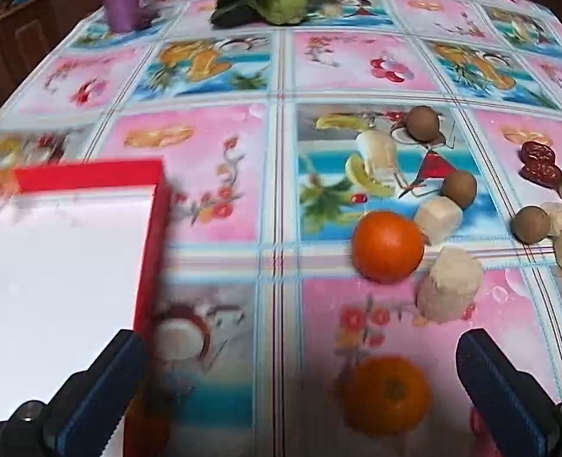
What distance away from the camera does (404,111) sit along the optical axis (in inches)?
9.84

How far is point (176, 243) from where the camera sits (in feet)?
0.61

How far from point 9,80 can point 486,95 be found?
1465 mm

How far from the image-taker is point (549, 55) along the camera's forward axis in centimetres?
35.0

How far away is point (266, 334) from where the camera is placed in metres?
0.15

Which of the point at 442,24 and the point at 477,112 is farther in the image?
the point at 442,24

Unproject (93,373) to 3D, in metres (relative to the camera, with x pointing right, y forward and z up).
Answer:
(-0.049, 0.081, -0.037)

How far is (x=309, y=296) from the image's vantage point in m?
0.16

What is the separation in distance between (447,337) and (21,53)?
149.0cm

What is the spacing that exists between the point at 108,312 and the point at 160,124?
0.15 meters

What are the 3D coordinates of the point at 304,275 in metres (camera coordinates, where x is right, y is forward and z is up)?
(0.011, 0.171, -0.022)

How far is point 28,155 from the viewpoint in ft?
0.79

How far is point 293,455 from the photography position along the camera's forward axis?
120mm

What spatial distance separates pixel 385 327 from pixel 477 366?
0.07 m

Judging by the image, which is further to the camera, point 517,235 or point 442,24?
point 442,24

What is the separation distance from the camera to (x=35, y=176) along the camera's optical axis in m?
0.19

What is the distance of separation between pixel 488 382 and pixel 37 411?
11.3 centimetres

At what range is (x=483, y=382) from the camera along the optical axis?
8.3 cm

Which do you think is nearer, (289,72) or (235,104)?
(235,104)

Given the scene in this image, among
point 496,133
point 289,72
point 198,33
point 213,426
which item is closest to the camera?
point 213,426

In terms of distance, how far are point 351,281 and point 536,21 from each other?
21.55 inches

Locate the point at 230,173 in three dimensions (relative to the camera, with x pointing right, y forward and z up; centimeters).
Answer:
(-3.0, 21.6, 3.3)

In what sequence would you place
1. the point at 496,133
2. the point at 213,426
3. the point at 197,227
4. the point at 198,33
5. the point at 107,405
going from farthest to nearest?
the point at 198,33 → the point at 496,133 → the point at 197,227 → the point at 213,426 → the point at 107,405
